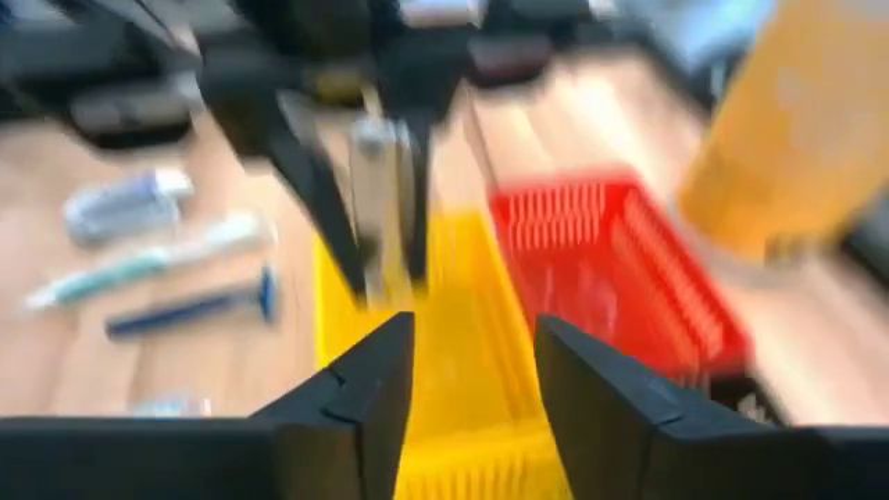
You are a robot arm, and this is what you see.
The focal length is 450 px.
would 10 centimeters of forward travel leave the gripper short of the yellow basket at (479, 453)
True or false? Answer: False
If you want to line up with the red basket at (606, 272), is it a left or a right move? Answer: Right
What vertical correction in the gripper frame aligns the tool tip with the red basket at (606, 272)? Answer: 7.8 centimeters down
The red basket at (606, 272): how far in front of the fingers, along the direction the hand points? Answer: 21.7 centimeters
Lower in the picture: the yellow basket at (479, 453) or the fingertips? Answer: The yellow basket at (479, 453)
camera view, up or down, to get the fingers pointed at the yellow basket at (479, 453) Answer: Down
